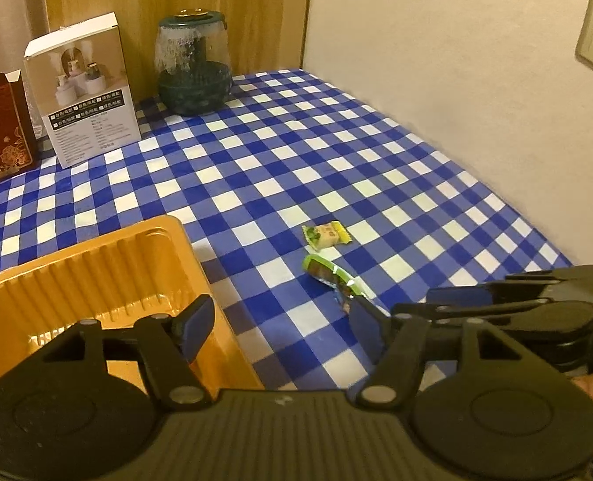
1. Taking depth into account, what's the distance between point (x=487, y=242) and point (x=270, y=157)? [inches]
12 inches
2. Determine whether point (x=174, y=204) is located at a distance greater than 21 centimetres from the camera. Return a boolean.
true
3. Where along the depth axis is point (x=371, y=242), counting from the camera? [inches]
14 inches
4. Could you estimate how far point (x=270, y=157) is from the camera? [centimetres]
43 centimetres
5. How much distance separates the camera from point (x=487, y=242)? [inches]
14 inches
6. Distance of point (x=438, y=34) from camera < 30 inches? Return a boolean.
true
